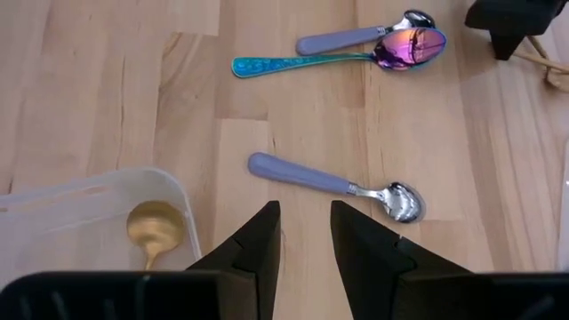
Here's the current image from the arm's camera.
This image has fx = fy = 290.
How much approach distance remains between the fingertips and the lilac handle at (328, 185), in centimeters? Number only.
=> 12.4
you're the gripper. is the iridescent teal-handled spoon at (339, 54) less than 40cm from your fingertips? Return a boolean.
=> True
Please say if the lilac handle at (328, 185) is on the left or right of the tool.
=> right
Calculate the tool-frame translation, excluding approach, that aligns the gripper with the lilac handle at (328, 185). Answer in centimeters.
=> 2.8 right and 4.8 down
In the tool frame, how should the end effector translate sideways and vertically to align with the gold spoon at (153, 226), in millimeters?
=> 99 left and 55 down
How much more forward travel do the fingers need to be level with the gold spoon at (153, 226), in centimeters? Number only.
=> 7.3
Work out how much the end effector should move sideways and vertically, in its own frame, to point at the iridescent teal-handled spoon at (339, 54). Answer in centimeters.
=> 4.4 right and 5.5 up
